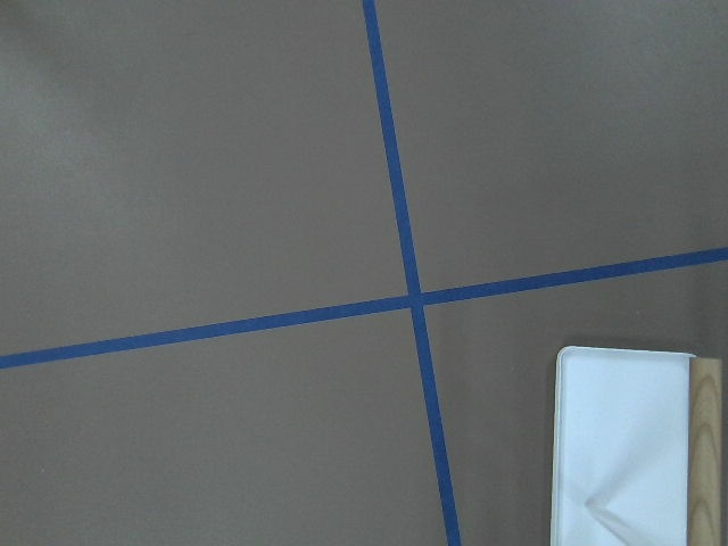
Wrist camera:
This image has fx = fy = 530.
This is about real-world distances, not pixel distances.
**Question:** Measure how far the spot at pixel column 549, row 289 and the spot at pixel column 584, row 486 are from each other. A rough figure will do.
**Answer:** 15 cm

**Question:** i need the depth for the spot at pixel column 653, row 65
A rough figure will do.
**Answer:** 43 cm

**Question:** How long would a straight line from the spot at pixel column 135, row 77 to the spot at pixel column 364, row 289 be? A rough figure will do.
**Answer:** 26 cm

